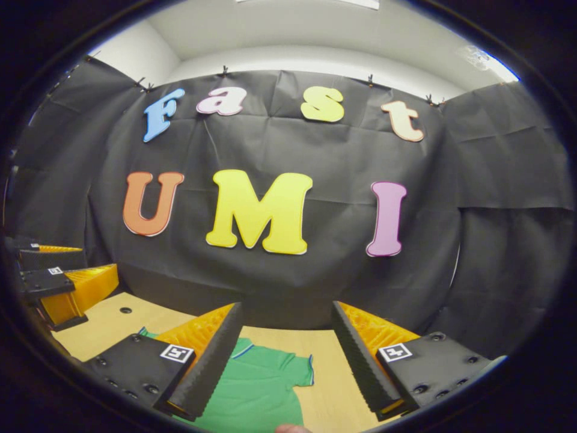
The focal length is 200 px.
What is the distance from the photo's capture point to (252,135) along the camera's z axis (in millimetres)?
688

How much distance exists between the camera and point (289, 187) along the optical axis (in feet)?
2.139

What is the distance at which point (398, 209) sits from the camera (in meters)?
0.647

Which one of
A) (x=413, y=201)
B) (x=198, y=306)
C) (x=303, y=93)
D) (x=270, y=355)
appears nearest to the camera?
(x=270, y=355)

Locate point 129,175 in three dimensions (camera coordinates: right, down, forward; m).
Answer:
(-0.695, -0.213, 0.608)

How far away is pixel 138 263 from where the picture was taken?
567 mm

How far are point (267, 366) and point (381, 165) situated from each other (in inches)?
34.63

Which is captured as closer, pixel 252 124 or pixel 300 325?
pixel 300 325

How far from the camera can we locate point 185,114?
26.19 inches

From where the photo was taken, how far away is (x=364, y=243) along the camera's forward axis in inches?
24.88

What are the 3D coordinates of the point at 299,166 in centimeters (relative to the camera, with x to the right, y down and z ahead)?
(3.8, -20.2, 67.1)

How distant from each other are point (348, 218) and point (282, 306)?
42.0 cm

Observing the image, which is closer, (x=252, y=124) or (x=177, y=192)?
(x=177, y=192)

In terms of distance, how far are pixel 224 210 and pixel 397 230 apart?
63.4cm

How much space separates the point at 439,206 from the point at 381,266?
0.417m

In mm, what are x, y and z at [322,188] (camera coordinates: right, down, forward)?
(119, -111, 658)

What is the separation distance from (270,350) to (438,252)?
31.03 inches

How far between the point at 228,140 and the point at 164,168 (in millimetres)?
287

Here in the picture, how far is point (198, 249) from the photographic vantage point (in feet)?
1.989

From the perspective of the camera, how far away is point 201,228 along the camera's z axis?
621 mm

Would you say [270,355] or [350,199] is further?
[350,199]

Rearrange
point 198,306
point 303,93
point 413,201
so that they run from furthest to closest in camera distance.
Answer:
point 303,93 > point 413,201 > point 198,306

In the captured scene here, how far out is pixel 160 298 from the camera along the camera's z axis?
57.5 centimetres
